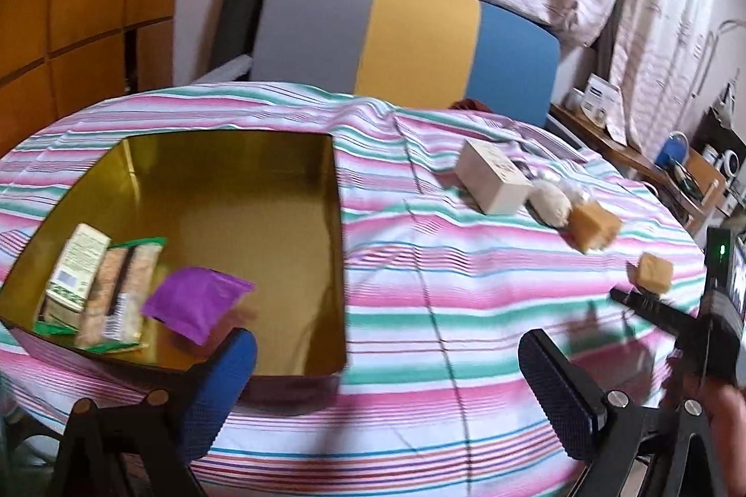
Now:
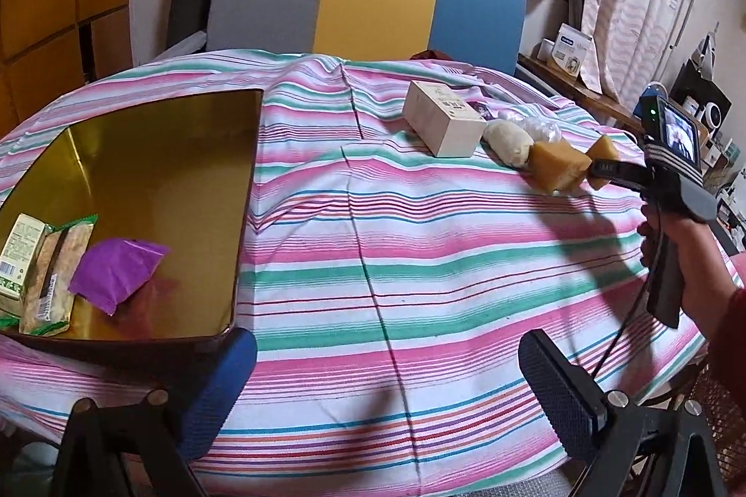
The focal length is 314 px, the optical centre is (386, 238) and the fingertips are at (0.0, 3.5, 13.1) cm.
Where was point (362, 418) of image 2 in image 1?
[431, 444]
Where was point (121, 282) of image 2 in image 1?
[207, 313]
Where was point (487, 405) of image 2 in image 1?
[529, 435]
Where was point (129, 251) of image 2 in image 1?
[215, 282]
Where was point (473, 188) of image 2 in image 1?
[518, 246]
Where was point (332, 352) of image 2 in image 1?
[407, 388]
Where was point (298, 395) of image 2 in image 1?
[378, 424]
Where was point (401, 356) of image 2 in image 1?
[463, 393]
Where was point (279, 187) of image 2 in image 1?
[350, 234]
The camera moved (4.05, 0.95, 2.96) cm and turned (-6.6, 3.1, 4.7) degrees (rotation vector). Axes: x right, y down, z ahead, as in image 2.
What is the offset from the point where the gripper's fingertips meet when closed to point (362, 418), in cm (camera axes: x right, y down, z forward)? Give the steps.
Match in image 1: (431, 444)
Lens distortion: too large to triangulate
Depth ≈ 14.6 cm
Right of the camera ≈ -1.3 cm
Down from the camera ≈ 9.5 cm
Offset = (right, down, depth) - fingertips = (-1.3, 9.5, 14.6) - (0.0, 3.5, 13.1) = (-1.3, 6.0, 1.5) cm
Would closing now pinch that exact spot? no
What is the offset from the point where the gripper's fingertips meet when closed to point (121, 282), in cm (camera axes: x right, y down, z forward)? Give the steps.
Match in image 1: (207, 313)
Lens distortion: too large to triangulate
Depth ≈ 13.5 cm
Right of the camera ≈ -15.7 cm
Down from the camera ≈ 2.6 cm
Offset = (right, down, depth) - fingertips = (-15.7, 2.6, 13.5) - (0.0, 3.5, 13.1) = (-15.7, -0.9, 0.4) cm
Would closing now pinch that exact spot? no
